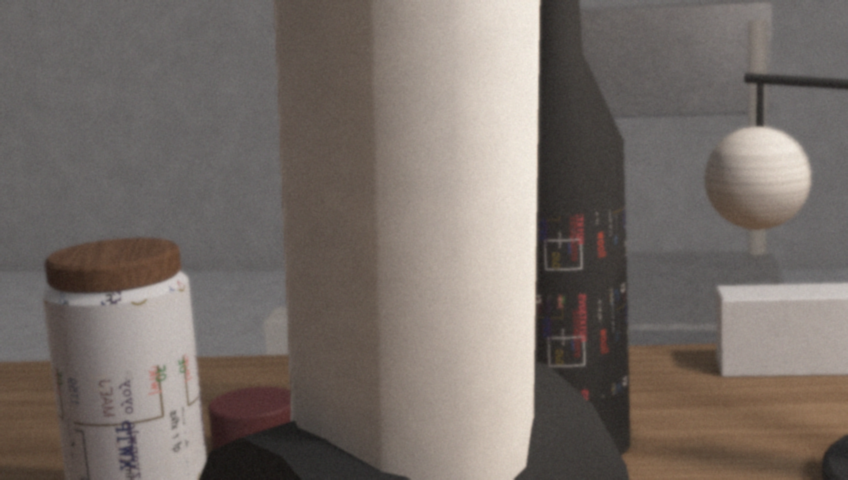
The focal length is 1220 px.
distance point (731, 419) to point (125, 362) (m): 0.379
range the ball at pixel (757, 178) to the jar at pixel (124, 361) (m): 0.346
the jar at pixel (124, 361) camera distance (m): 0.642
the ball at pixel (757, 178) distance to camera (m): 0.646
